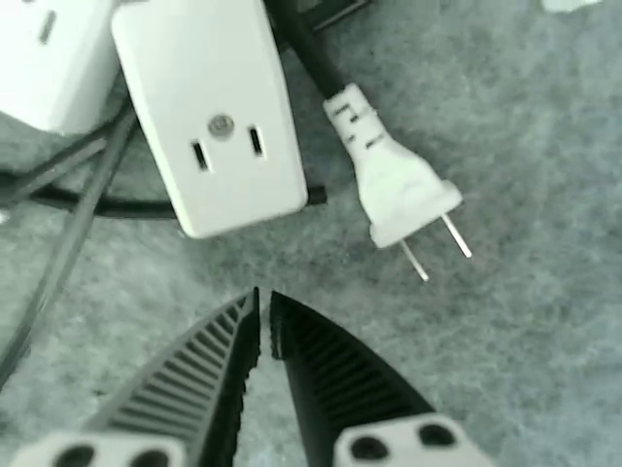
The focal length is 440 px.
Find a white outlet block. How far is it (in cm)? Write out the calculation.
Pixel: (219, 117)
Endpoints: (142, 127), (286, 85)
Size in the image = √((286 - 142)² + (127 - 85)²) = 150 px
Physical size ≈ 3.0 cm
Distance from the camera = focal length · physical size / size in the image = 440 · 3.0 / 150 = 8.8 cm
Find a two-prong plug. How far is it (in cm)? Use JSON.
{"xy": [398, 190], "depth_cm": 10.7}
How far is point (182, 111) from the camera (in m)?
0.086
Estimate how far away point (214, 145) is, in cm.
9.0
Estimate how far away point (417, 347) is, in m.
0.134
